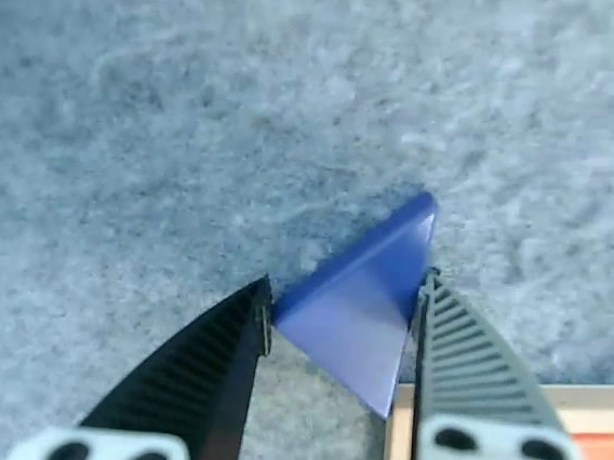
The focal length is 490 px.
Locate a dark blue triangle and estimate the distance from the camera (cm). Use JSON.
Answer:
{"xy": [356, 313], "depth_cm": 11.6}

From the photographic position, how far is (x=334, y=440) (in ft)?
0.490

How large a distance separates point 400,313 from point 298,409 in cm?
4.9

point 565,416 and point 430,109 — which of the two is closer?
point 430,109

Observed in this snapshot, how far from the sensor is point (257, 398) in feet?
0.464

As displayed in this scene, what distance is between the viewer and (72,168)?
10.8 centimetres

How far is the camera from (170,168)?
4.22 inches

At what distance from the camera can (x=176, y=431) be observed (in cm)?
8.2

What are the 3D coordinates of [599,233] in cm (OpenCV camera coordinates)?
(6.6, 0.1, 11.3)

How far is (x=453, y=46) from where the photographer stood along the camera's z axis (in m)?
0.094

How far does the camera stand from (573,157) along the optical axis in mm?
104

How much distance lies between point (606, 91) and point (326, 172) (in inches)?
2.27

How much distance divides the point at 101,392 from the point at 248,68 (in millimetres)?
103

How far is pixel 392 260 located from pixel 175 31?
6.6cm

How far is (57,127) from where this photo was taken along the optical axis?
4.06 inches

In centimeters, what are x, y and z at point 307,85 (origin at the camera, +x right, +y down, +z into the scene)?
(0.0, -2.9, 9.8)

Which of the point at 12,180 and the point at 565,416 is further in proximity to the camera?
the point at 565,416

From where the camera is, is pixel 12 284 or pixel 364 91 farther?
pixel 12 284
